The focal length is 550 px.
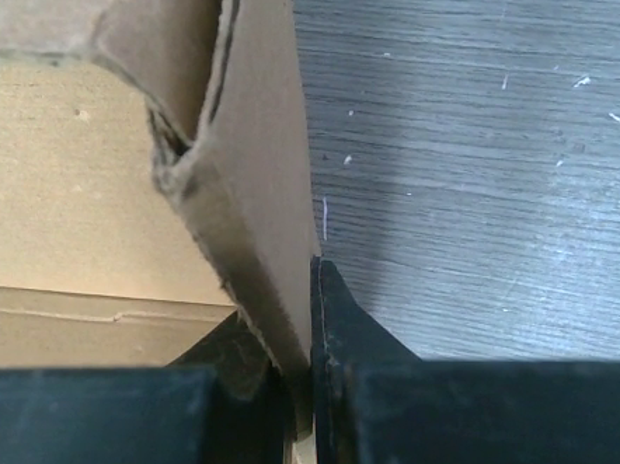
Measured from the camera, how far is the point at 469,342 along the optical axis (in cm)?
21.2

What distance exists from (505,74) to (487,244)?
61mm

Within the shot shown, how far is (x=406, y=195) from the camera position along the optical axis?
207 mm

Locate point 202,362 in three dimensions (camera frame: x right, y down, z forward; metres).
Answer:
(-0.016, 0.019, 0.081)

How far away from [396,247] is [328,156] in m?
0.043

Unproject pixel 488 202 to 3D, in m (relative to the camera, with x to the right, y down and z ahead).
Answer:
(0.065, -0.011, 0.201)

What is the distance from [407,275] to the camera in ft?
0.697

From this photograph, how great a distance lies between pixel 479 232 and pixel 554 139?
0.042m

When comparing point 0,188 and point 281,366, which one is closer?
point 281,366

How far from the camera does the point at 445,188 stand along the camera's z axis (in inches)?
8.02

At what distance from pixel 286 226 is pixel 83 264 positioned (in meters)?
0.143

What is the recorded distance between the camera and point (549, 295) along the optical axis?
0.202 m

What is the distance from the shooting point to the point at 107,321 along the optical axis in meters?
0.222

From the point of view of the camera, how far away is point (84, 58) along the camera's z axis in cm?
5.6

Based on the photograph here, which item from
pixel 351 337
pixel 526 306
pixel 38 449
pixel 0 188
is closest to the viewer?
pixel 38 449

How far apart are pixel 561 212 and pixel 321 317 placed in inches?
5.17

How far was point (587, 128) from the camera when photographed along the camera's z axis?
189mm

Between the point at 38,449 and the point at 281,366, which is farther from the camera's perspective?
the point at 281,366

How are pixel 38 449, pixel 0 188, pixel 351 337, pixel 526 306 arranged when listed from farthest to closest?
pixel 526 306
pixel 0 188
pixel 351 337
pixel 38 449

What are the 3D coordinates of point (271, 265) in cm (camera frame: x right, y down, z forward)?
(-0.6, 0.5, 8.0)

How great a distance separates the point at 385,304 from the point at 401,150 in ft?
0.197

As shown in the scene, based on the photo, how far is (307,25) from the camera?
20.5 centimetres
